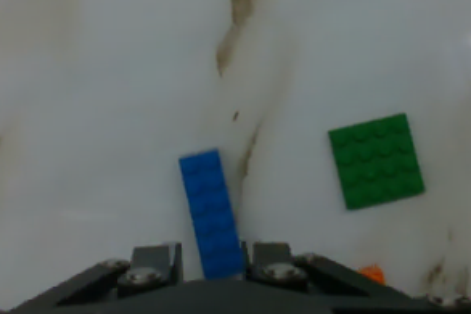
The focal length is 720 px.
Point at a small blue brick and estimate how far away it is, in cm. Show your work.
Location: (211, 211)
Edges: (193, 219), (232, 210)
Size in pixels = sqrt((232 - 193)**2 + (219 - 210)**2) = 40 px
Real size ~ 1.6 cm
Depth = focal length * real size / size in pixels = 720 * 1.6 / 40 = 28.8 cm
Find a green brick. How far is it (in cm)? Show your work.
Location: (372, 147)
Edges: (366, 123), (386, 201)
Size in pixels = sqrt((386 - 366)**2 + (201 - 123)**2) = 81 px
Real size ~ 3.2 cm
Depth = focal length * real size / size in pixels = 720 * 3.2 / 81 = 28.4 cm
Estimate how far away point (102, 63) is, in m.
0.291
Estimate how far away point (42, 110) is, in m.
0.290
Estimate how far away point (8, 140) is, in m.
0.289
